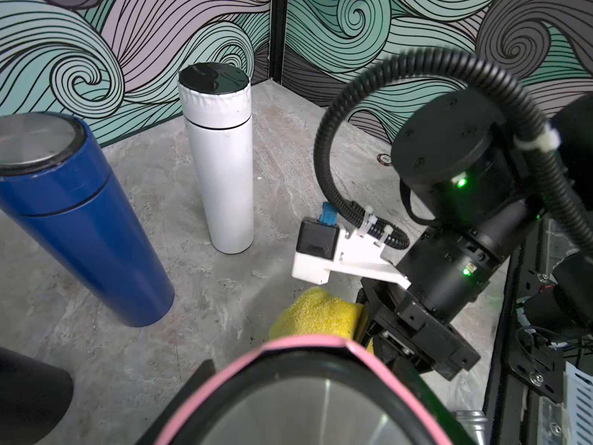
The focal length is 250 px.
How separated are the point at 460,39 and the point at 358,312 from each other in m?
0.575

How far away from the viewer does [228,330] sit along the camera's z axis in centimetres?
31.5

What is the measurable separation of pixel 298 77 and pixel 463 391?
0.773 meters

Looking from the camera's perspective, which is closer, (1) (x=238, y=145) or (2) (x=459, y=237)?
(2) (x=459, y=237)

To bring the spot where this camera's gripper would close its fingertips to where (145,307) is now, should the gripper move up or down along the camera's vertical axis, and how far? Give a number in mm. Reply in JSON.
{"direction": "down", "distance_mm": 36}

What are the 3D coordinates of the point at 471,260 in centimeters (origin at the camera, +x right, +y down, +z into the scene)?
(12.4, 2.6, 17.2)

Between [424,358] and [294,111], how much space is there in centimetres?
61.5

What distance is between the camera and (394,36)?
0.557 m

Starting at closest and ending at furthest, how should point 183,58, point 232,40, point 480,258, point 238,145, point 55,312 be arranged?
point 480,258
point 238,145
point 55,312
point 183,58
point 232,40

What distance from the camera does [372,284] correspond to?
0.706 feet

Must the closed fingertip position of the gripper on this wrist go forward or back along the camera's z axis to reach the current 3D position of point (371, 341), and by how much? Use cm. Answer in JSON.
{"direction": "forward", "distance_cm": 10.8}

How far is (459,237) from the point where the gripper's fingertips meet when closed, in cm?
14.8

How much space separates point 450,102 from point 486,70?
0.203ft

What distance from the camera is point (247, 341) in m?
0.310

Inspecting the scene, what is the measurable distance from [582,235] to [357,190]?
38.0cm

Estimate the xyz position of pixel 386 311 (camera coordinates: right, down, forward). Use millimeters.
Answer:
(69, 64, 186)

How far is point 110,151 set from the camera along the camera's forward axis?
1.574 feet

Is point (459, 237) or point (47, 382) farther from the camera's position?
point (47, 382)

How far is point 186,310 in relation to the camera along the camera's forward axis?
1.063ft

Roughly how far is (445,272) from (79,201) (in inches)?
9.94

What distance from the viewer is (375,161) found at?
577 mm

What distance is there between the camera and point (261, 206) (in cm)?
44.6

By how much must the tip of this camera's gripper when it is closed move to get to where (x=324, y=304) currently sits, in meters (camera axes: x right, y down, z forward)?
(0.023, 0.019, 0.132)

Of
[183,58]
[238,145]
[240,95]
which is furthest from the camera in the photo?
[183,58]

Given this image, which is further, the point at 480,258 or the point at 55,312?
the point at 55,312

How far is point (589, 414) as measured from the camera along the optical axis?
0.303 m

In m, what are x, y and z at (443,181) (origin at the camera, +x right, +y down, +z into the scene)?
(0.089, -0.023, 0.148)
